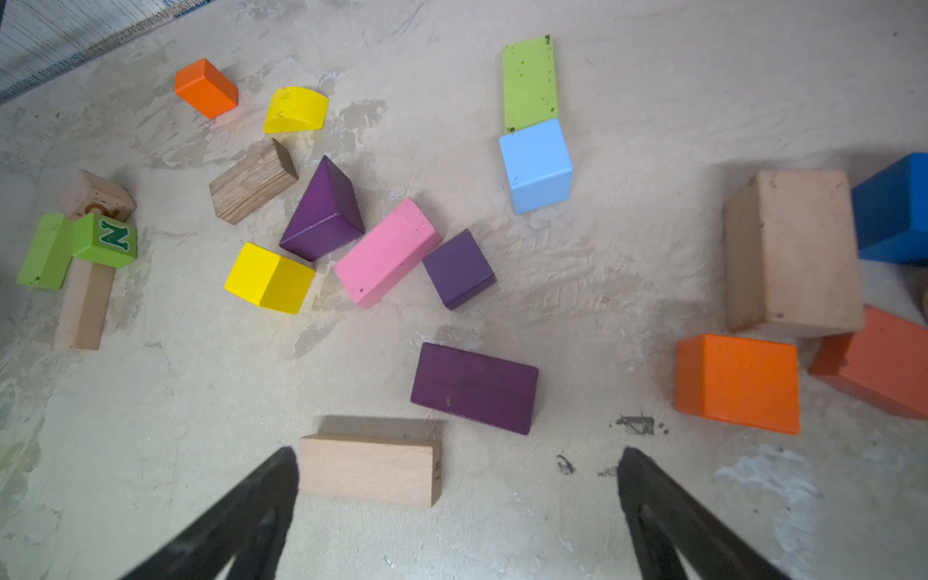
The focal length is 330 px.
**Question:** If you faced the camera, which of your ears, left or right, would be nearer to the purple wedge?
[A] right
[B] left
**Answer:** A

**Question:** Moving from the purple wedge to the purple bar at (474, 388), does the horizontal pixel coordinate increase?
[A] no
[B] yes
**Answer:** B

